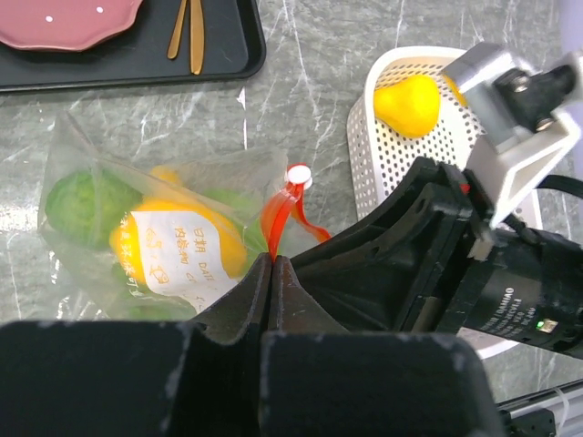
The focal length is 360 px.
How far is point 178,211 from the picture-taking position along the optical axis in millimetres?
282

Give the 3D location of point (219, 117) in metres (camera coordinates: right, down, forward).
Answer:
(-0.080, -0.115, 0.398)

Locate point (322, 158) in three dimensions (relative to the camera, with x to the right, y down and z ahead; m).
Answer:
(0.039, -0.077, 0.442)

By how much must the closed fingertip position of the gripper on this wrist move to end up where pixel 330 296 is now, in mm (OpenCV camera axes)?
(28, 24, 49)

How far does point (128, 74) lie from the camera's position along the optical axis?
36.5 cm

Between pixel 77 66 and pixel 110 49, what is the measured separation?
3.7 centimetres

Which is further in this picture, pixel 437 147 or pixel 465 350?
pixel 437 147

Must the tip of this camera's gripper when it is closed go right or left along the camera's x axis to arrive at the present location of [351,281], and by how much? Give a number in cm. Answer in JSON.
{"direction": "right", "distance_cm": 3.8}

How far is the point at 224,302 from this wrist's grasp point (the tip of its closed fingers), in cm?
5.7

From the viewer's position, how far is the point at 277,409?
0.096 feet

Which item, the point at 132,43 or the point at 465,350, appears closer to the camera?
the point at 465,350

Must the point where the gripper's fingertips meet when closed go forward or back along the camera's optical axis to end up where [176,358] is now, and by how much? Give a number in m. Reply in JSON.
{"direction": "back", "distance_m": 0.115}

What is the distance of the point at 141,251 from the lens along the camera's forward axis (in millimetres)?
271

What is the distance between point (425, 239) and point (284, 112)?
1.013 ft

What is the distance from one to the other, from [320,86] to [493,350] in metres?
0.376

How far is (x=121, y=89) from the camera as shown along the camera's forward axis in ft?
1.192

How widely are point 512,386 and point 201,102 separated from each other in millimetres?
592

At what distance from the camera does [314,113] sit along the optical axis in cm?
44.4

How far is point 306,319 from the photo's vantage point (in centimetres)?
8.2

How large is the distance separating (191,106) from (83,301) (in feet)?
0.746

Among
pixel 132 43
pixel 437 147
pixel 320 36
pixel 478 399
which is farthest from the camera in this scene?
pixel 437 147

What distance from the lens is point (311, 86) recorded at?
44.5 cm

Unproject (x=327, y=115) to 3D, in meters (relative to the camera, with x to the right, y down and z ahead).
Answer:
(0.047, -0.133, 0.450)

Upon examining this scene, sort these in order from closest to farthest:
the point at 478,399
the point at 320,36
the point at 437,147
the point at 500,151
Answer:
1. the point at 478,399
2. the point at 500,151
3. the point at 320,36
4. the point at 437,147

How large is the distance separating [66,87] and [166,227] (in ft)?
0.616

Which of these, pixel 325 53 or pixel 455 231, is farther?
pixel 325 53

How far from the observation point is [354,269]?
0.603 ft
